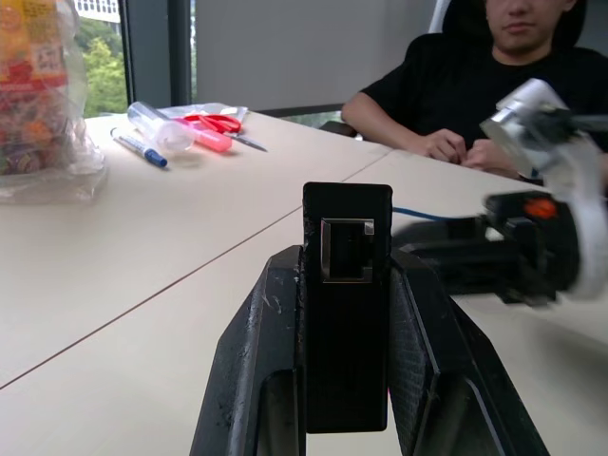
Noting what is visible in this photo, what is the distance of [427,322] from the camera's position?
0.215ft

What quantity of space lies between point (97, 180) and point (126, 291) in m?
0.18

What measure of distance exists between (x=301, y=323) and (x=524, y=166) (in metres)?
0.19

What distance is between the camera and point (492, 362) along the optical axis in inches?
2.42

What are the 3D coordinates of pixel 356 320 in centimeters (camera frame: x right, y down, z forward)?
(1.2, 2.0, 8.3)

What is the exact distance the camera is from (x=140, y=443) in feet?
0.49

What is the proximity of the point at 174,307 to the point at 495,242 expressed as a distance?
18.4 cm

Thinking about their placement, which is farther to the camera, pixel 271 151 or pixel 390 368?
pixel 271 151

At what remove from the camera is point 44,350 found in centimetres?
18.9

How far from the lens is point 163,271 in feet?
0.84

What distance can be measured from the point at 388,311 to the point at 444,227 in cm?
15.2

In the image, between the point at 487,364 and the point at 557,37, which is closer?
the point at 487,364

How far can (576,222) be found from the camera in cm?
18.0

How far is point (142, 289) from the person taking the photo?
0.24m

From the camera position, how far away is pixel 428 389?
6.0cm

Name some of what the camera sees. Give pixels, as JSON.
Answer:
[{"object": "seated person", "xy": [474, 86]}]

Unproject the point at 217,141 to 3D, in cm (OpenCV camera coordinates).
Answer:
(-11.4, -11.7, 49.2)

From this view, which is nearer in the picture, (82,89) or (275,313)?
(275,313)
